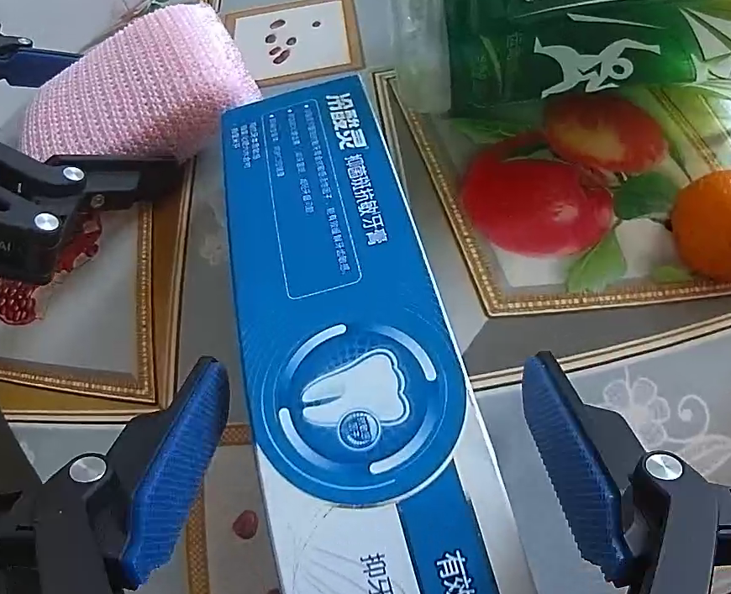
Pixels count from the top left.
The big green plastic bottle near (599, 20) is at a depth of 13 cm.
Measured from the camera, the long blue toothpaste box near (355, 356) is 11 cm away.
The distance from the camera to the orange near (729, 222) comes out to 12 cm.
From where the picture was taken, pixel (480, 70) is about 14 cm away.
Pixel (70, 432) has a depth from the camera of 15 cm.
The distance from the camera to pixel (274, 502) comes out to 10 cm.
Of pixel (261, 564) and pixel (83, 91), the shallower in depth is pixel (261, 564).
